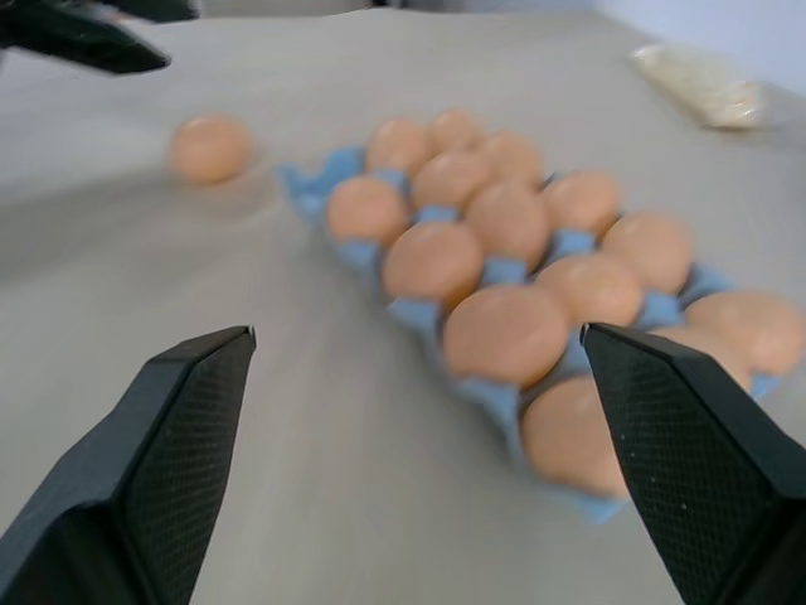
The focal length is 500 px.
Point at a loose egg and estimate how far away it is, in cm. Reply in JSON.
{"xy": [210, 148], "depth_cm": 30.1}
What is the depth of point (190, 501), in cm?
7.0
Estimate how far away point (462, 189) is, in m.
0.252
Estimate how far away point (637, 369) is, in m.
0.082
